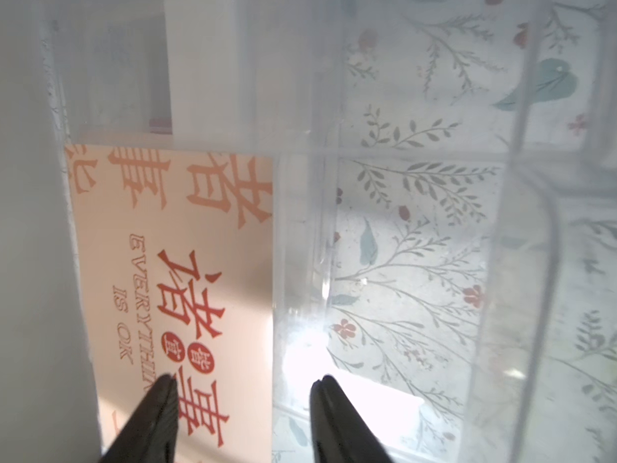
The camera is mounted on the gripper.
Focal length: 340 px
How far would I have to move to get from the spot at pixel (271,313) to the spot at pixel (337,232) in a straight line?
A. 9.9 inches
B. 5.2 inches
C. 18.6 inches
B. 5.2 inches
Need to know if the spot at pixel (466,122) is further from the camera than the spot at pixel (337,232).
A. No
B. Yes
A. No
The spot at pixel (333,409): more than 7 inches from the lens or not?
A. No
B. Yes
A. No
